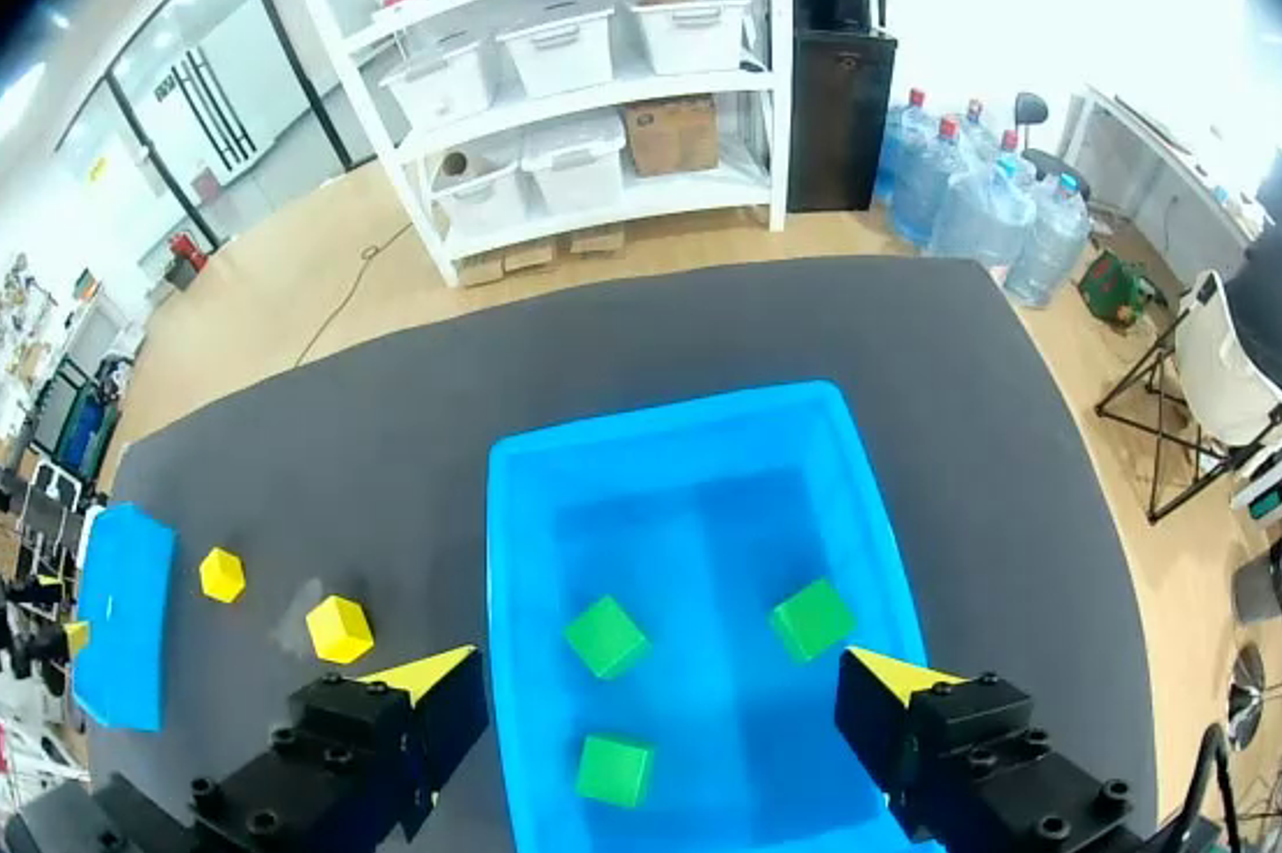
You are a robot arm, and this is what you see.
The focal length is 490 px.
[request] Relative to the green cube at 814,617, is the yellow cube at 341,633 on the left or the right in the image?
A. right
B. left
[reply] B. left
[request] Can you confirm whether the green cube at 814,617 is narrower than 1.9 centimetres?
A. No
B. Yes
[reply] A. No
